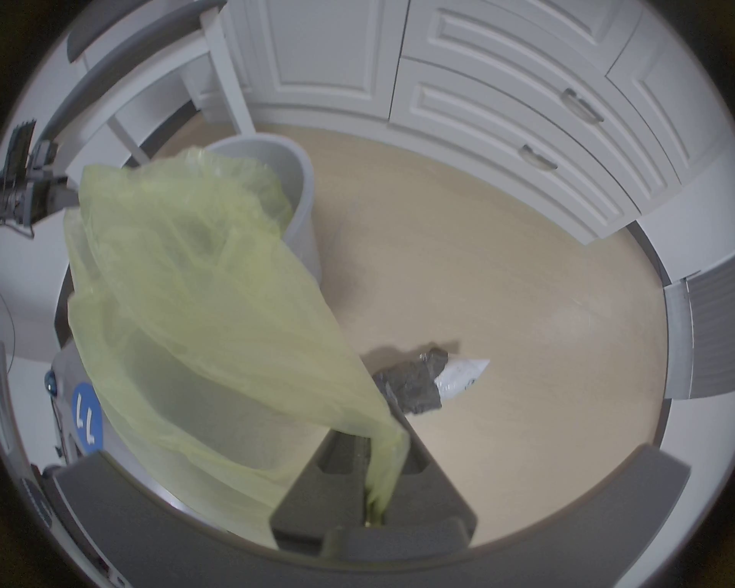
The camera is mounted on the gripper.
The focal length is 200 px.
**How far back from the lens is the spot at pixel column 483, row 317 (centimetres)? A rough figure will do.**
about 39 centimeters

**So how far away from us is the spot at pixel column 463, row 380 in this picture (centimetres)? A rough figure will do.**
about 28 centimeters

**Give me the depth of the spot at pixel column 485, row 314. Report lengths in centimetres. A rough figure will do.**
about 39 centimeters

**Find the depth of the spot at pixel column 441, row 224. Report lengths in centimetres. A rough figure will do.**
about 44 centimeters

